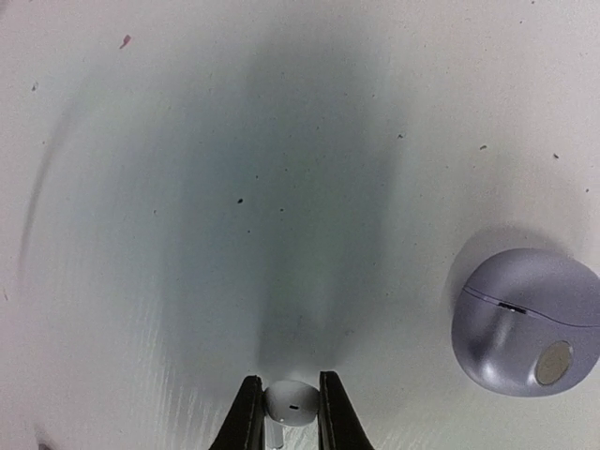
How much depth separates point (571,299) from point (36,114)?
[A] 9 mm
[B] 18 mm
[C] 37 mm
[C]
Has point (119,217) got more than 180 mm of space between it and the camera?
[A] Yes
[B] No
[B]
Measure the straight-line distance from point (31,250) to point (119,217).
[A] 53 mm
[B] 6 mm
[C] 26 mm
[D] 13 mm
[A]
please estimate depth for point (502,120)
[A] 158 mm
[B] 57 mm
[C] 95 mm
[D] 34 mm
[C]
Say the depth of point (31,250).
[A] 320 mm
[B] 155 mm
[C] 107 mm
[D] 222 mm
[C]
Could you estimate how far point (477,96) is from the camera?
[A] 201 mm
[B] 96 mm
[C] 421 mm
[D] 46 mm
[B]
